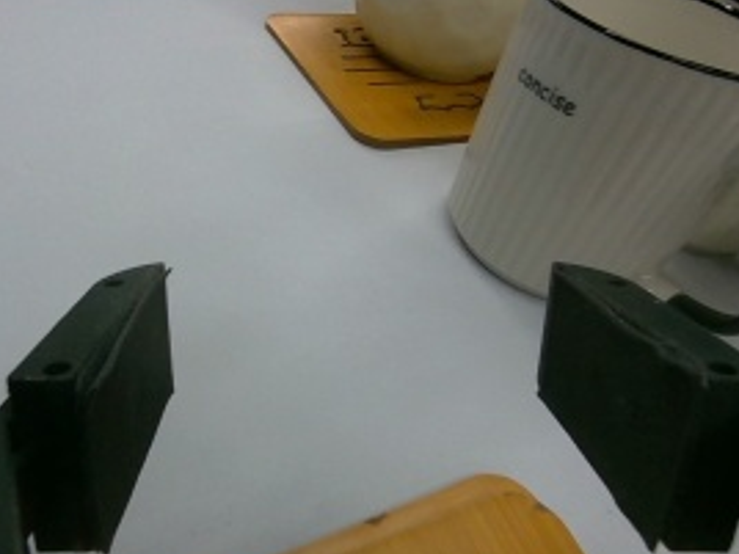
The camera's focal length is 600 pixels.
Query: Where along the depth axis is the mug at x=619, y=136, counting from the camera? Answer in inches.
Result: 7.2 in, roughly.
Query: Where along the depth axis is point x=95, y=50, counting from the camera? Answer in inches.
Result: 11.2 in, roughly.
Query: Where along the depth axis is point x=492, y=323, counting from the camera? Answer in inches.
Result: 8.6 in, roughly.
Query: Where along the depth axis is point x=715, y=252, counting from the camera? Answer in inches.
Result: 11.0 in, roughly.
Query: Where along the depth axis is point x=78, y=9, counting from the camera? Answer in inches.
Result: 12.2 in, roughly.
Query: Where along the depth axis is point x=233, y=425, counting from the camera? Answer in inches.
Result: 6.5 in, roughly.
